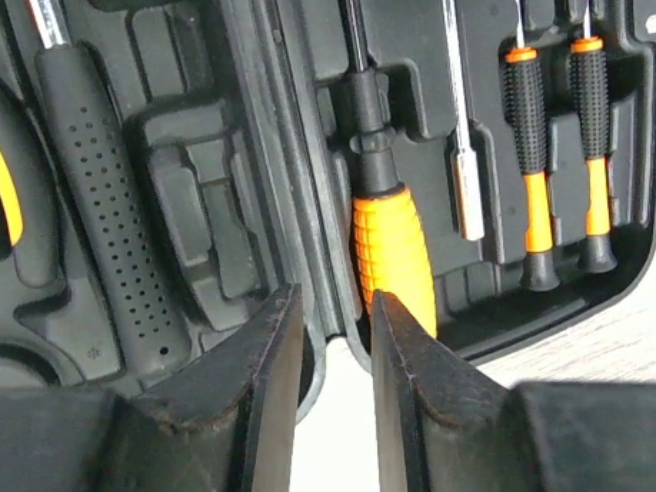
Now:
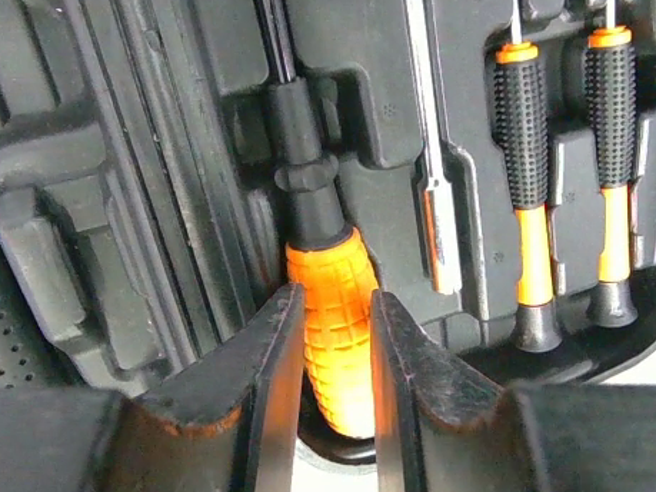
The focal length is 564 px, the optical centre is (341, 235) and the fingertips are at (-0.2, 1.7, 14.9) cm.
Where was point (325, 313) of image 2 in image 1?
[383, 249]
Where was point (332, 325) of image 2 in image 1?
[390, 258]
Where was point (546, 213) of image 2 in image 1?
[545, 178]
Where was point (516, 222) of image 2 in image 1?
[524, 184]
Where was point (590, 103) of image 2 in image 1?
[575, 94]
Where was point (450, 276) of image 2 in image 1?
[475, 226]
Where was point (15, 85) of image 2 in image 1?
[156, 74]
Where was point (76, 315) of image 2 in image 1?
[204, 245]
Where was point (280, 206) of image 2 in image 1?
[353, 165]
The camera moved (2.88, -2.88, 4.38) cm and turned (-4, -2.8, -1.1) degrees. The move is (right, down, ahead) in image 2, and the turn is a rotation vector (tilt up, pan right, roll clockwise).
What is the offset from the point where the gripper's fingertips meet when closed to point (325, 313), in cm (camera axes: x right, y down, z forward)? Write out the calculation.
In image 1: (383, 249)
Lens distortion: small
With the camera's turn undone = (383, 249) rotated by (4, 2.8, 1.1) degrees = (411, 211)
Shift in y = 211 - 313 = -102 px
Pixels from centre = 211 - 235 = -24 px
Depth = (focal length · move down - pixels from centre · move ahead) / shift = (564 · (-2.88) - (-24) · 4.38) / (-102) = (-1624.32 - (-105.12)) / (-102) = -1519.2 / (-102) = 14.9 cm
Right of the camera = (x - centre x) · depth / focal length = (325 - 341) · 14.9 / 564 = -0.4 cm
Down from the camera = (y - centre y) · depth / focal length = (313 - 235) · 14.9 / 564 = 2.1 cm
From the fingertips = (right, down, depth) - fingertips = (-0.4, 2.1, 14.9) - (-0.2, 1.7, 14.9) = (-0.2, 0.4, 0.0) cm
Between the fingers? yes
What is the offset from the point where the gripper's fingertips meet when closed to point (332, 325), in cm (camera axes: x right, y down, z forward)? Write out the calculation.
In image 1: (390, 258)
Lens distortion: small
With the camera's turn undone = (390, 258) rotated by (4, 2.8, 1.1) degrees = (418, 220)
Shift in y = 220 - 325 = -105 px
Pixels from centre = 220 - 235 = -15 px
Depth = (focal length · move down - pixels from centre · move ahead) / shift = (564 · (-2.88) - (-15) · 4.38) / (-105) = (-1624.32 - (-65.7)) / (-105) = -1558.62 / (-105) = 14.8 cm
Right of the camera = (x - centre x) · depth / focal length = (332 - 341) · 14.8 / 564 = -0.2 cm
Down from the camera = (y - centre y) · depth / focal length = (325 - 235) · 14.8 / 564 = 2.4 cm
From the fingertips = (right, down, depth) - fingertips = (-0.2, 2.4, 14.8) - (-0.2, 1.7, 14.9) = (0.0, 0.7, -0.1) cm
Between the fingers? yes
